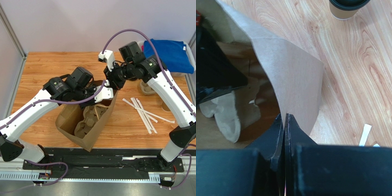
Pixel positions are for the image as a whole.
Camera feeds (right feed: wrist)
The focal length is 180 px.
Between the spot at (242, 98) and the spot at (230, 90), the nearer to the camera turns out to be the spot at (230, 90).
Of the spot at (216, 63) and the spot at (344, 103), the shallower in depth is the spot at (216, 63).
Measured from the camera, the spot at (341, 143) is 0.437 metres away.
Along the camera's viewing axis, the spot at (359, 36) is 0.420 metres out.
